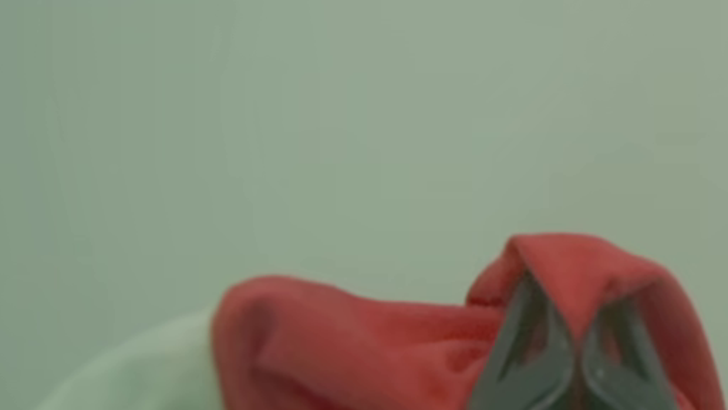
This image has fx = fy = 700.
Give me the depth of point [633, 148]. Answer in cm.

63.8 cm.

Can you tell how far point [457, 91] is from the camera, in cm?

61.4 cm.

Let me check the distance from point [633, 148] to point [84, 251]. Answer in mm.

469 mm.

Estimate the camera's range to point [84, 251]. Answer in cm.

56.1 cm.

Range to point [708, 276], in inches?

25.4 in.

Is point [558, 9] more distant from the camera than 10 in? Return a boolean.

True

